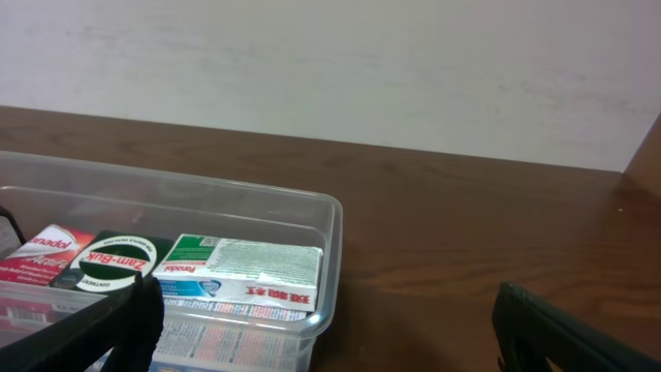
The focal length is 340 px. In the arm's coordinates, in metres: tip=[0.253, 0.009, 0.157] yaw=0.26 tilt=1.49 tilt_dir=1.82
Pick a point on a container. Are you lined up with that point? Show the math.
Container: at (93, 196)
Spot straight below the gripper: below the picture
Offset right in the picture ≈ -0.205 m
Offset up in the picture ≈ 0.186 m
Picture right, in the arm's axes = (cos(yaw), sin(yaw)) = (cos(0.26), sin(0.26)) = (0.966, 0.257)
Picture up, in the arm's axes = (-sin(yaw), cos(yaw)) = (-0.257, 0.966)
Move = offset right * picture right + offset up * picture up = -0.205 * (0.966, 0.257) + 0.186 * (-0.257, 0.966) = (-0.246, 0.127) m
Target = tip + move = (0.253, 0.009) + (-0.246, 0.127) = (0.007, 0.136) m
Length of the move = sqrt((-0.246)^2 + 0.127^2) = 0.277 m
Lined up (within 0.02 m)? 0.277 >= 0.02, so no
